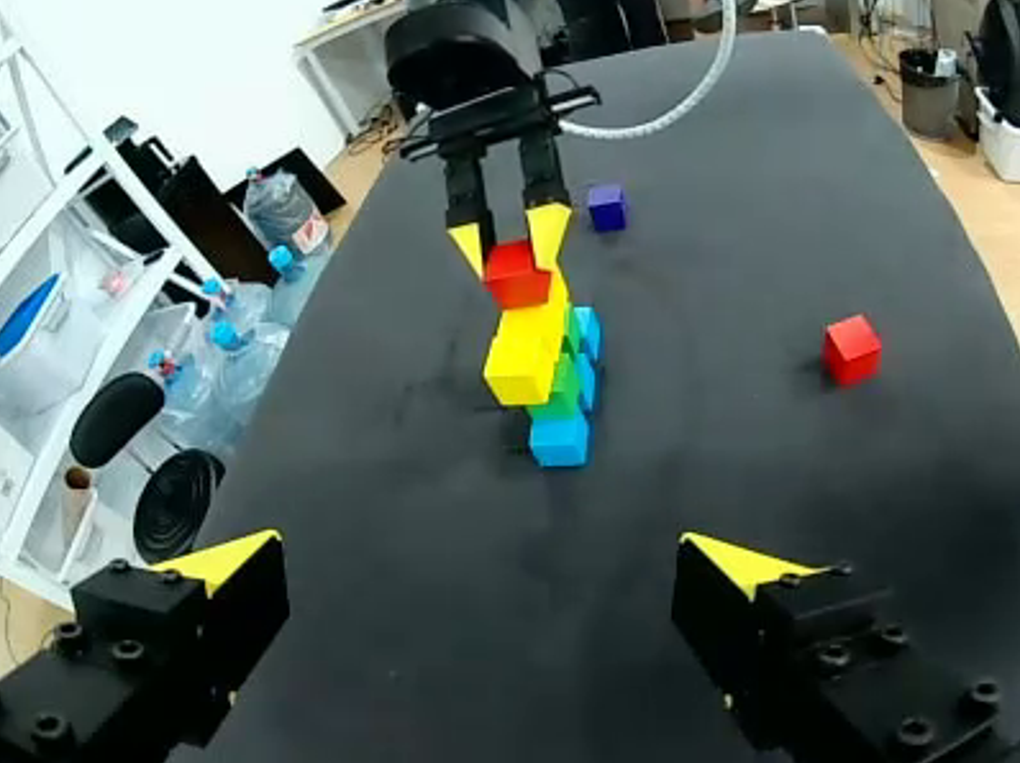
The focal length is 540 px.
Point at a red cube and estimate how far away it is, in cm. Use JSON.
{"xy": [516, 282], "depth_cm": 31.2}
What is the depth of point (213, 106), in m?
2.16
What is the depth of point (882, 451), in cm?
25.7
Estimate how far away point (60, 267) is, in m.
1.51
